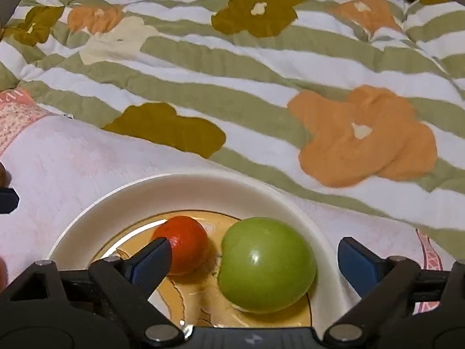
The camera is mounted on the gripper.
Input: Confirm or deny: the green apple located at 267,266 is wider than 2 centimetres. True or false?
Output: True.
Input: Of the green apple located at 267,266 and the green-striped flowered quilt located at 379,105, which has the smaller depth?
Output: The green apple.
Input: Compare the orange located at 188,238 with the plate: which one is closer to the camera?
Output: The orange.
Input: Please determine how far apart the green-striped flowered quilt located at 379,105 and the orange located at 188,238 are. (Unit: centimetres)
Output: About 48.3 centimetres.
